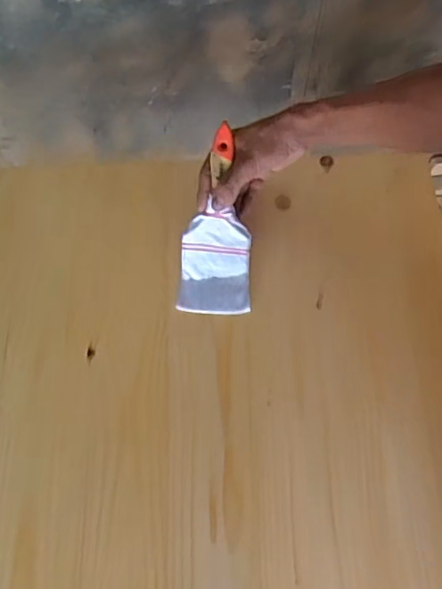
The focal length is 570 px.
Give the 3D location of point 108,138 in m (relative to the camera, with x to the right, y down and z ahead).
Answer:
(-0.232, -0.326, 1.128)

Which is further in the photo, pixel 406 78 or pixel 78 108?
pixel 78 108

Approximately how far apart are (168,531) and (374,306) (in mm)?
332

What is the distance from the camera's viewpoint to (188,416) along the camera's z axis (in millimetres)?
665

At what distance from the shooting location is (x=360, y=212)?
686mm

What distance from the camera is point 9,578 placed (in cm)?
57.3

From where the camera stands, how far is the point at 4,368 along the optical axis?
0.624 m

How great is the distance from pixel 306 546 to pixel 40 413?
0.311 meters

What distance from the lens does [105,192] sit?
0.660 metres

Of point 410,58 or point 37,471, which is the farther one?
point 410,58

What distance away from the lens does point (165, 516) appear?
2.044ft

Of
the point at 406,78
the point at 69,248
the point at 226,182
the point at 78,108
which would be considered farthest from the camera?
the point at 78,108

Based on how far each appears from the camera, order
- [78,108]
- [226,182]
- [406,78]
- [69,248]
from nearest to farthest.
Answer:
[406,78]
[226,182]
[69,248]
[78,108]

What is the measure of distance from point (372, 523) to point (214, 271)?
12.31 inches

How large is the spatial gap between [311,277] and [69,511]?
1.194 ft

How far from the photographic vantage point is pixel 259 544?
619 millimetres

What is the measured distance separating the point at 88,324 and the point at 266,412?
0.227m

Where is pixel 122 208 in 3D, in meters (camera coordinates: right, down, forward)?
(-0.118, -0.107, 0.666)

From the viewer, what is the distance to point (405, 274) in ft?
2.193

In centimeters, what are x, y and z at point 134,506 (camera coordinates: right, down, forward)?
(-9.1, 21.6, 62.2)

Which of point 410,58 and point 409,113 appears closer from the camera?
point 409,113

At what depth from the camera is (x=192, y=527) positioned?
62.2cm

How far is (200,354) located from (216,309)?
67 millimetres
